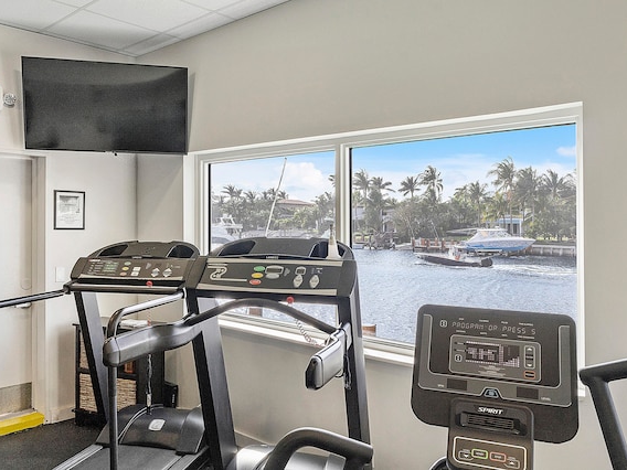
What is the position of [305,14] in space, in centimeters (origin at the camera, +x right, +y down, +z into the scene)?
(-5, -130, 306)

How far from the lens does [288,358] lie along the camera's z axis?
10.5 feet

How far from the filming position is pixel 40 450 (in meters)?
3.35

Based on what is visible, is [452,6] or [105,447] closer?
[452,6]

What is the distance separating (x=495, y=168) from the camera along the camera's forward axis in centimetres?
252

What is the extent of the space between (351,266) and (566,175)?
1057mm

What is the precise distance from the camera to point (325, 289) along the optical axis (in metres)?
2.08

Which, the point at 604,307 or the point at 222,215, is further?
the point at 222,215

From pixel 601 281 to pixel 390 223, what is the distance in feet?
3.72

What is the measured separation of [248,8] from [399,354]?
7.47 feet

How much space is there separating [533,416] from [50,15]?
3566 mm

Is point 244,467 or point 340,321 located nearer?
point 340,321

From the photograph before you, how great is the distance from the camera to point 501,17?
231cm

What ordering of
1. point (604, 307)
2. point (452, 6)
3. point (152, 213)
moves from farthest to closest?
point (152, 213) → point (452, 6) → point (604, 307)

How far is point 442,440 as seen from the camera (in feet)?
8.27

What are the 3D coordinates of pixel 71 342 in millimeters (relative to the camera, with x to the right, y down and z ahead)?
(-1846, 820, 3912)

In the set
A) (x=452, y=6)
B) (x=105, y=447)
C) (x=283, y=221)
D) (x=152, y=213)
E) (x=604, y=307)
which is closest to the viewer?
(x=604, y=307)

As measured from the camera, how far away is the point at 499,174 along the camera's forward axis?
8.23ft

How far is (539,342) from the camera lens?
1.38 metres

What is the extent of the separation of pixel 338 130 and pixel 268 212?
93 cm

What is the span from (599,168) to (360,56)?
134cm

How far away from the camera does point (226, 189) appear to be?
3.83 metres

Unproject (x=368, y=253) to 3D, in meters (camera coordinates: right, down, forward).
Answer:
(0.32, 0.11, 3.01)
